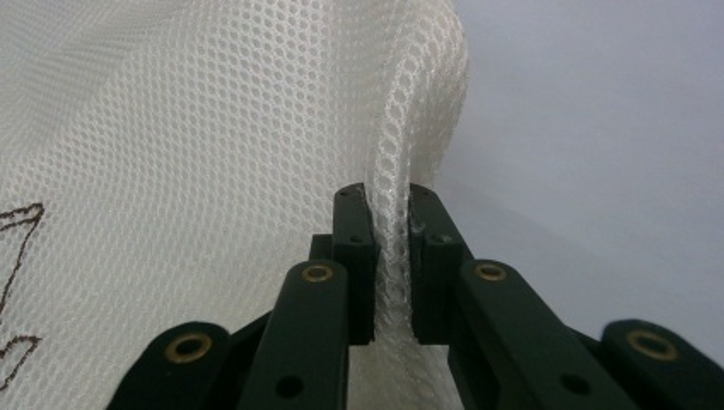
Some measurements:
Query: How far into the scene is pixel <55, 178>, counting from the camera?
Result: About 171 mm.
Query: How far into the scene is pixel <45, 192>, counting from the camera?
Result: About 169 mm.
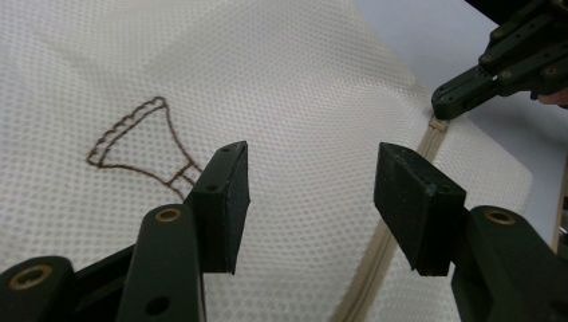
Query: How far into the scene is pixel <519, 208>, counting from the camera?
Result: About 218 mm.
Query: How far into the scene is pixel <314, 247>, counting from the camera?
Result: About 160 mm.
